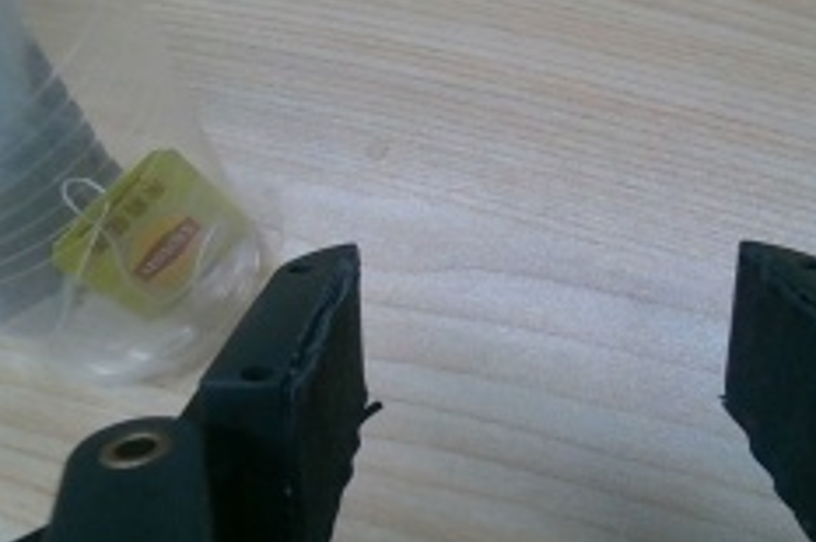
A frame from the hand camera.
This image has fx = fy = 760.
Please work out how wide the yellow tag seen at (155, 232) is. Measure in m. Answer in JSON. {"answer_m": 0.03}
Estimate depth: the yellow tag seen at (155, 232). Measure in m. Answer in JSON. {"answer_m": 0.14}
